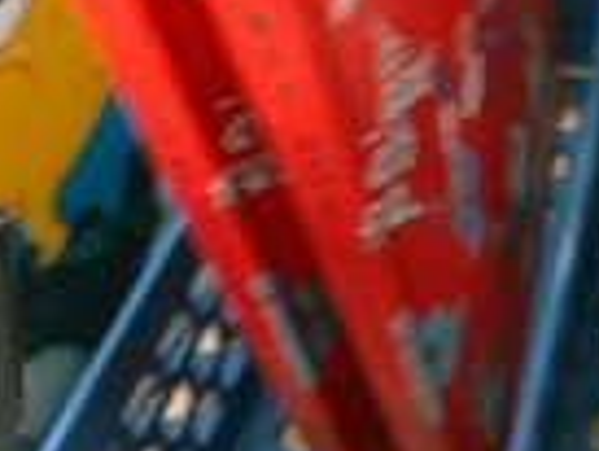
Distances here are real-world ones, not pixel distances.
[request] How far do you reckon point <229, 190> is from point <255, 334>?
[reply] I get 3.9 centimetres.
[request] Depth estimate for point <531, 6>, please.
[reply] Approximately 26.7 centimetres.
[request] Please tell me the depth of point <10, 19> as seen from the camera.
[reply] It's about 21.7 centimetres away.
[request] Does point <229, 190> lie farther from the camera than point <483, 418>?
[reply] No
